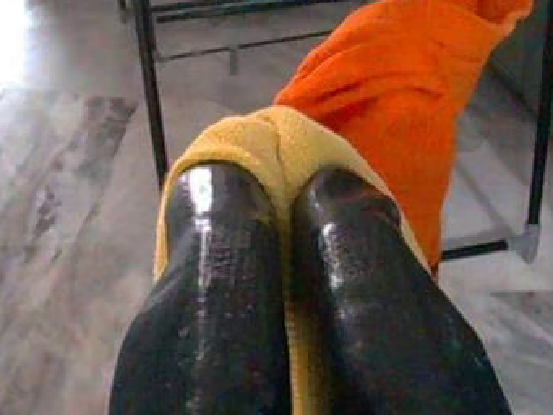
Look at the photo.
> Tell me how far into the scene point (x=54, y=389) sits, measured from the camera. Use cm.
It's about 86.8 centimetres away.
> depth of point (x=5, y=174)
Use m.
Roughly 1.102 metres from the viewpoint.
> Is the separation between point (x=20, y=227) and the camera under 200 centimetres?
yes
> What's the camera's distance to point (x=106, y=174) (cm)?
That's 110.7 centimetres.
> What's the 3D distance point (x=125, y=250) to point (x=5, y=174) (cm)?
approx 28.1 centimetres
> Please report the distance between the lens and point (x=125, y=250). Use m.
Approximately 1.006 metres.
